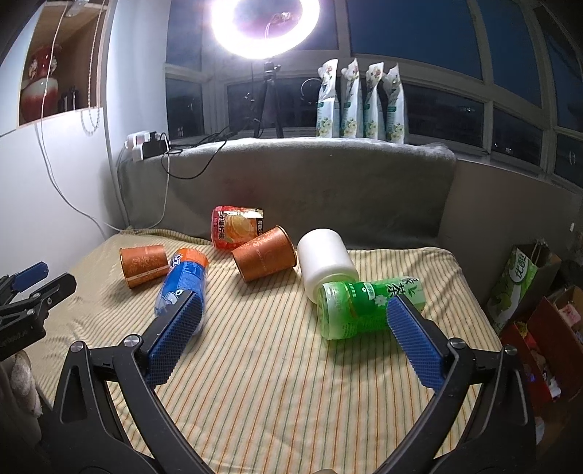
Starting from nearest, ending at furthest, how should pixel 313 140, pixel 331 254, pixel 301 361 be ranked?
pixel 301 361, pixel 331 254, pixel 313 140

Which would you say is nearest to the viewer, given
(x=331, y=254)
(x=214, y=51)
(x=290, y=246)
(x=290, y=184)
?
(x=331, y=254)

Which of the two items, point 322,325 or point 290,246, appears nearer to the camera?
point 322,325

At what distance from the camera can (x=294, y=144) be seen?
0.405 m

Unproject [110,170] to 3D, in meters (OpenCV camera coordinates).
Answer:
(-0.559, -0.185, 0.504)

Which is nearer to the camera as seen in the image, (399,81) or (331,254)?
(331,254)

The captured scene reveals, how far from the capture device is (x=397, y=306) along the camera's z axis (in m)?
0.095

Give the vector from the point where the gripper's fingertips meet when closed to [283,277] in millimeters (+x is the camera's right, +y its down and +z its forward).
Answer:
(-15, 36, 222)

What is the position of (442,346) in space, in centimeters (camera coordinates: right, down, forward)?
(5.5, 4.2, 6.0)

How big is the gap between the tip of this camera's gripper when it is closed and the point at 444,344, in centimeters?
8.8

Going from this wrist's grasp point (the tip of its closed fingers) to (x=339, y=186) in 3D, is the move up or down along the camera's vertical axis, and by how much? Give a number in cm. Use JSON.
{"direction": "up", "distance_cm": 12.2}

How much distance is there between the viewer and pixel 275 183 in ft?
1.433

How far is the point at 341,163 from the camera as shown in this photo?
1.307 feet

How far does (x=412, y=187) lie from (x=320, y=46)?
97.9 centimetres

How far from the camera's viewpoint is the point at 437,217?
407 mm

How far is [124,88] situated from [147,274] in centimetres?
63.1

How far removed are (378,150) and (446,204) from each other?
0.616 feet

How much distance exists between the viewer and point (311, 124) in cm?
111.5

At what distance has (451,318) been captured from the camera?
0.231m

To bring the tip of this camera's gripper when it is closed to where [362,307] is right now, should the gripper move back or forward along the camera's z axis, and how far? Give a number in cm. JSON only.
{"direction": "forward", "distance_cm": 8.2}

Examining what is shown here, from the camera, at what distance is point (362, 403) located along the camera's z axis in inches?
6.25

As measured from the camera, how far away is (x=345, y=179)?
41.1cm

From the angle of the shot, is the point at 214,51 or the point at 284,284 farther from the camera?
the point at 214,51

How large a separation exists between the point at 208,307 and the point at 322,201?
28.4 centimetres

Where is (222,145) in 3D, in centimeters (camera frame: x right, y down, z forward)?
(-14.8, -18.0, 43.2)

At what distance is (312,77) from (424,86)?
60.9 cm

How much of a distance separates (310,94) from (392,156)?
873 millimetres
